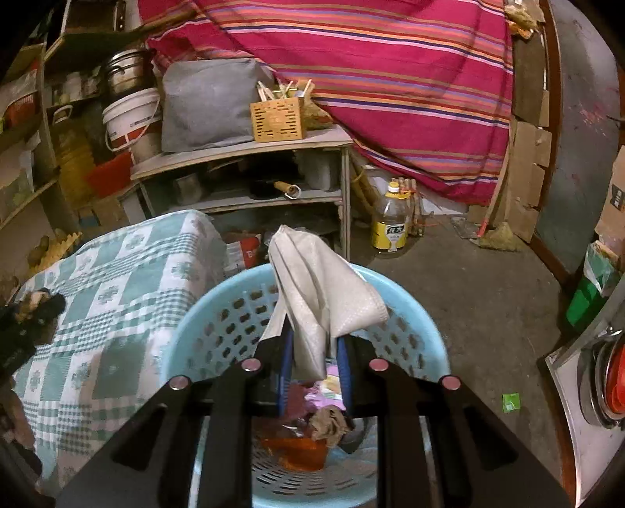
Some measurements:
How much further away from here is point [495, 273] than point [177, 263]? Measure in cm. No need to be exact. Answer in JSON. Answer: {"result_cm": 60}
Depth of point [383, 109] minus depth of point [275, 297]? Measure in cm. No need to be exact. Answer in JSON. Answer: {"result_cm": 57}
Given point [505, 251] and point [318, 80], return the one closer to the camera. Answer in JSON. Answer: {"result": "point [318, 80]"}
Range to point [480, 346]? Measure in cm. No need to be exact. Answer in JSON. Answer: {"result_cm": 66}
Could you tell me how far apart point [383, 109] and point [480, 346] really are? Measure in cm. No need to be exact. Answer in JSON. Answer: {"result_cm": 101}
